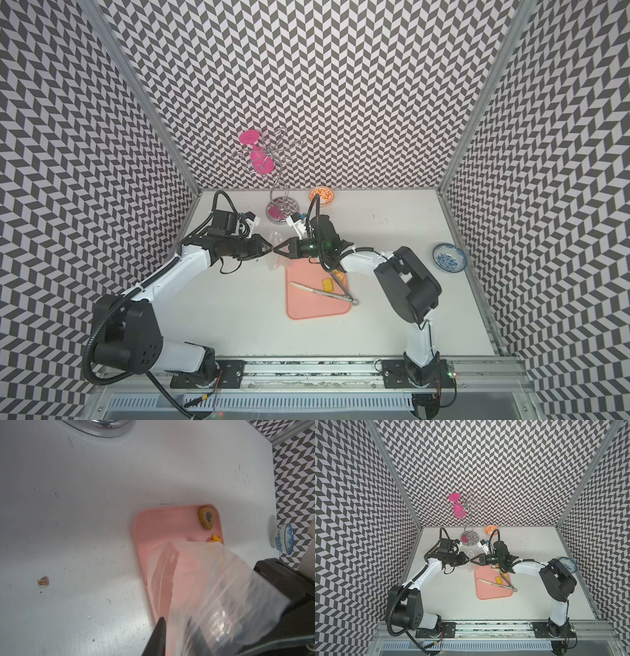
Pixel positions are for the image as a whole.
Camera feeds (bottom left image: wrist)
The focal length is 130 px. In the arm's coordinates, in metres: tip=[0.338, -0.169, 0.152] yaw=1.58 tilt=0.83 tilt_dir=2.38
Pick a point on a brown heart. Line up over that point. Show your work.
Brown heart: at (207, 517)
Spot straight below the gripper: (116, 586)
Error right in the picture ≈ 0.197 m
Error up in the picture ≈ 0.130 m
Picture right, in the arm's axes = (cos(yaw), sin(yaw)) = (cos(1.58), sin(1.58)) = (-0.009, 1.000)
Picture up, in the arm's axes = (-sin(yaw), cos(yaw)) = (-1.000, -0.009)
Move = error right × picture right + error up × picture up = 0.197 × (-0.009, 1.000) + 0.130 × (-1.000, -0.009) = (-0.132, 0.196) m
Goal = tip + move = (0.338, -0.169) + (-0.132, 0.196) = (0.206, 0.027) m
Distance to move = √((-0.132)² + 0.196²) = 0.236 m
Lined up to begin with (within 0.02 m)? 0.236 ≥ 0.02, so no
